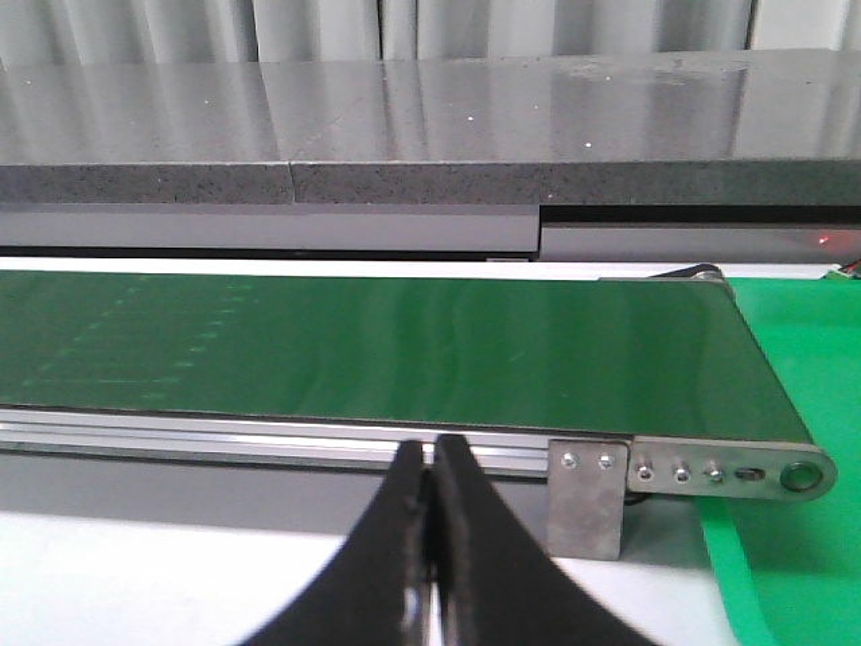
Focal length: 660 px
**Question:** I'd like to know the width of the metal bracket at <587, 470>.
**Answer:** 3.2 cm

